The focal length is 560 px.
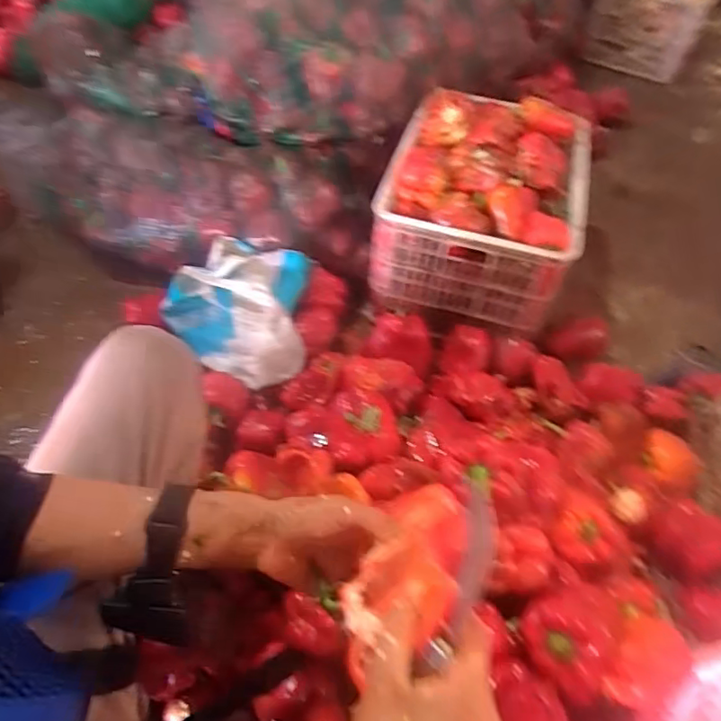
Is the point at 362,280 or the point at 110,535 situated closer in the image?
the point at 110,535

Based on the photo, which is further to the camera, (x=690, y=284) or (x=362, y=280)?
(x=690, y=284)

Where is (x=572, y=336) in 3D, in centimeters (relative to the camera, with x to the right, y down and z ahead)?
(42.1, -4.7, 111.4)

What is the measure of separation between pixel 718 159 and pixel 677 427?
1.073 meters

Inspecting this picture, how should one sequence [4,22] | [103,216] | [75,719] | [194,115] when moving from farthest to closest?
[4,22] → [194,115] → [103,216] → [75,719]

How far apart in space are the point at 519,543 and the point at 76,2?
2007 mm

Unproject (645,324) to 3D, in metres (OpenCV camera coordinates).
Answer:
(0.661, -0.085, 1.303)

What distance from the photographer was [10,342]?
1085 millimetres

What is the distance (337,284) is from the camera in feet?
3.732

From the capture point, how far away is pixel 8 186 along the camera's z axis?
4.411ft

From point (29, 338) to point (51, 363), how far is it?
6.7 centimetres

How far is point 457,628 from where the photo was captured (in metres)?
0.303

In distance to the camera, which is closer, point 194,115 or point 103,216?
point 103,216

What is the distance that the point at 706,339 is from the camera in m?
1.249

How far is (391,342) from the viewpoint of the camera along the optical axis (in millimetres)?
1010

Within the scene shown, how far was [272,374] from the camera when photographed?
0.967m

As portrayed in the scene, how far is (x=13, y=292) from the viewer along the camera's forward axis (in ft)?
3.697

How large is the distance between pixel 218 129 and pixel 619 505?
106.4 centimetres

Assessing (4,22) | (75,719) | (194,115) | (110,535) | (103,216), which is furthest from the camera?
(4,22)

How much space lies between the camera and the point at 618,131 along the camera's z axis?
1710 millimetres

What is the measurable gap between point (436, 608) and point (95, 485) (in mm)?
265

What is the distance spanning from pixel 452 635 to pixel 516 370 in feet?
2.529

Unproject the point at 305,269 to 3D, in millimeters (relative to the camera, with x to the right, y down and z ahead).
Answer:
(-104, -172, 1056)
